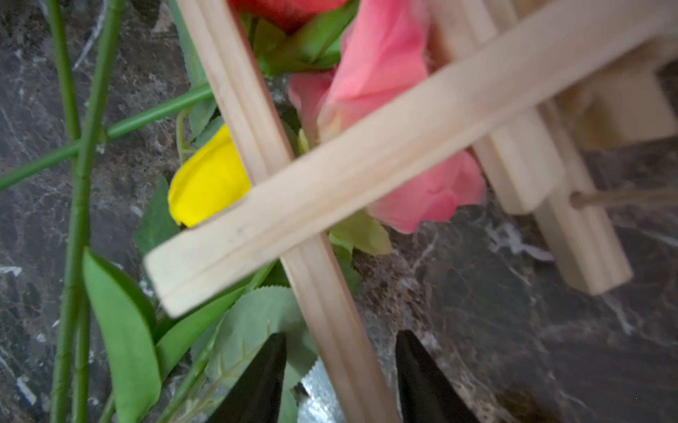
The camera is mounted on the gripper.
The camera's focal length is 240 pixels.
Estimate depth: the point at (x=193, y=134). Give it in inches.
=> about 4.3 in
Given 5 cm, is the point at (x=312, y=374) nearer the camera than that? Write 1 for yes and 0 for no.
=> 0
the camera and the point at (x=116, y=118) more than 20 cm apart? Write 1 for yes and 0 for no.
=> 0
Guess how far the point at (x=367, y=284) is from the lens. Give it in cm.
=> about 11.0 cm
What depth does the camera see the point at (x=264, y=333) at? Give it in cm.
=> about 9.6 cm
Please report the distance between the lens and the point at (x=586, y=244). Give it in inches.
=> about 3.0 in
